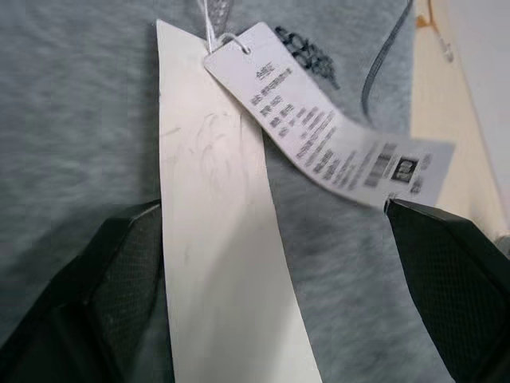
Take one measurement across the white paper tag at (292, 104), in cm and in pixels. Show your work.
Real span ≈ 9.9 cm
Opposite edges: (213, 53), (437, 198)
Apparent span = √((437 - 213)² + (198 - 53)²) = 267 px
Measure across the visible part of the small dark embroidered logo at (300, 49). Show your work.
Real span ≈ 4.0 cm
Opposite edges: (276, 29), (335, 77)
Apparent span = √((335 - 276)² + (77 - 29)²) = 76 px
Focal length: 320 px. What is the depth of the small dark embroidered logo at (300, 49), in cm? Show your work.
Distance = focal length × real span / apparent span = 320 × 4.0 / 76 = 16.8 cm
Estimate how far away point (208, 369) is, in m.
0.081
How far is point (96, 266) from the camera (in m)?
0.061
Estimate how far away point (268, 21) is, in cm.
14.9
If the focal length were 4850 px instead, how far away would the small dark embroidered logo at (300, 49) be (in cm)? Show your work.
Distance = focal length × real span / apparent span = 4850 × 4.0 / 76 = 255.3 cm
